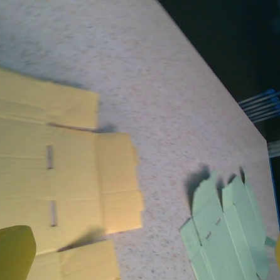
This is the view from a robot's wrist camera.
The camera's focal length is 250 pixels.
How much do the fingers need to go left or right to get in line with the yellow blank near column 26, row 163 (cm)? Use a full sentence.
The off-center distance of the yellow blank near column 26, row 163 from the gripper centerline is 9.8 cm left.
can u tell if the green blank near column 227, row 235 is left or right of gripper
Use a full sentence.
With respect to the fingers, the green blank near column 227, row 235 is located on the right.
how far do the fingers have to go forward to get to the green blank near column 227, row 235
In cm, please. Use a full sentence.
The gripper's remaining advance to be level with the green blank near column 227, row 235 is 24.3 cm.
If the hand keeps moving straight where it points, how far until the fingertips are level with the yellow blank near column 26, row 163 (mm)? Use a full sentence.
Only counting the approach direction, the yellow blank near column 26, row 163 is forward of the fingertip plane by 91 mm.
